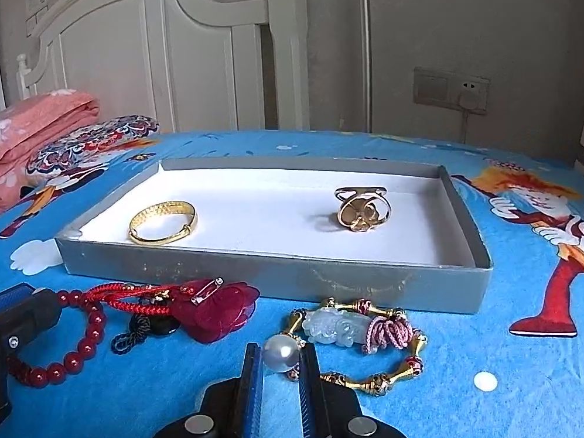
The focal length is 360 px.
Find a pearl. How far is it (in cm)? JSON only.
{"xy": [282, 352], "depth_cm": 16.6}
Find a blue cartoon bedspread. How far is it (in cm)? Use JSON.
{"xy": [569, 403], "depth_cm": 12.9}
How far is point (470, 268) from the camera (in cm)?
17.4
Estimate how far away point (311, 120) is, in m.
0.901
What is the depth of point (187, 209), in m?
0.309
